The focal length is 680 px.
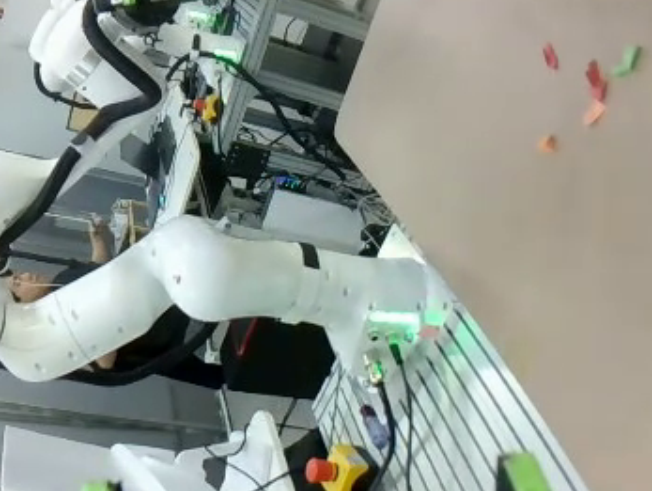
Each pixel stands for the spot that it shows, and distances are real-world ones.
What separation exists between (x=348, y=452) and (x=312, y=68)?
1690 mm

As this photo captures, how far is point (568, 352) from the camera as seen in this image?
543mm

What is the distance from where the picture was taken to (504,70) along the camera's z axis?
682 millimetres

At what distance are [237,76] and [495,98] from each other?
1.491m

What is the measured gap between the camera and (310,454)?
44.57 inches

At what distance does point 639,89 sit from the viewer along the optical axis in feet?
1.662

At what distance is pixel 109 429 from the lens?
12.066 ft

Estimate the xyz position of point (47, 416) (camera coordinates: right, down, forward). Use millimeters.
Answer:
(-1563, 970, 3562)

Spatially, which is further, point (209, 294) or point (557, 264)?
point (209, 294)

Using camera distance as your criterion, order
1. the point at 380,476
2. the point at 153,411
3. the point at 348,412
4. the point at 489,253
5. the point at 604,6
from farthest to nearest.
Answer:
the point at 153,411
the point at 348,412
the point at 380,476
the point at 489,253
the point at 604,6

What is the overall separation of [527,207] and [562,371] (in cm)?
15.9

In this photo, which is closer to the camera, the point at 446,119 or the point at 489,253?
the point at 489,253

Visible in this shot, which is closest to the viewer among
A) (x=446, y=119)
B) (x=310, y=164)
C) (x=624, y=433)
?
(x=624, y=433)

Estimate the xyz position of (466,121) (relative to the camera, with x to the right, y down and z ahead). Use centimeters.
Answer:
(15.6, -13.6, 73.4)

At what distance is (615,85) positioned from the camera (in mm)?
533

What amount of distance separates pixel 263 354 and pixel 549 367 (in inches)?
71.39

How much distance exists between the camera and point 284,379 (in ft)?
7.765

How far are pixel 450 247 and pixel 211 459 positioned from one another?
2.149 ft

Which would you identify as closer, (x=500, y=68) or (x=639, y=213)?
(x=639, y=213)

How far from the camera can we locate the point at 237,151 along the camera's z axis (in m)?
2.296

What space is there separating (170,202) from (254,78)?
54.0cm

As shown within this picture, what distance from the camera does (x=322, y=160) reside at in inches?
92.06

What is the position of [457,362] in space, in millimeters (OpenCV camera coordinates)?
(175, 149, 878)
